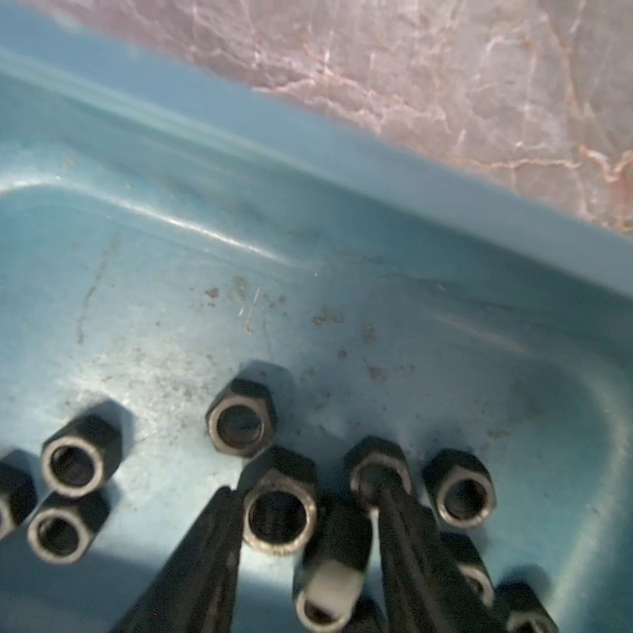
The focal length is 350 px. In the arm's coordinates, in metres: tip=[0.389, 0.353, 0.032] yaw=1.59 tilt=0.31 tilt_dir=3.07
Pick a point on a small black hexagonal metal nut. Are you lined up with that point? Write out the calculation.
Small black hexagonal metal nut: at (457, 478)
Going straight down, the gripper lands at: (307, 508)
Error right in the image ≈ 0.044 m
Error up in the image ≈ 0.004 m
Image right, in the arm's axes = (cos(yaw), sin(yaw)) = (cos(1.59), sin(1.59)) = (-0.019, 1.000)
Image up, in the arm's axes = (-sin(yaw), cos(yaw)) = (-1.000, -0.019)
Move = error right × image right + error up × image up = 0.044 × (-0.019, 1.000) + 0.004 × (-1.000, -0.019) = (-0.005, 0.044) m
New position = tip + move = (0.389, 0.353) + (-0.005, 0.044) = (0.384, 0.397) m
Distance to move = √((-0.005)² + 0.044²) = 0.044 m
Lined up (within 0.02 m)? 0.044 ≥ 0.02, so no
